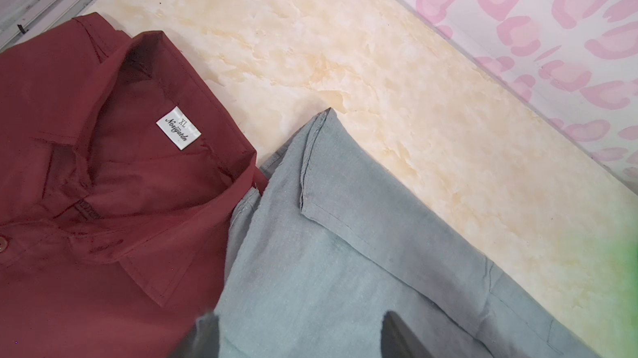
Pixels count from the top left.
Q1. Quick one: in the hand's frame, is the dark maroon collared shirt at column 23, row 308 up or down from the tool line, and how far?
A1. Down: 6.8 cm.

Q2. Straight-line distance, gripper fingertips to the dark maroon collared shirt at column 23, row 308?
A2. Approx. 20.1 cm.

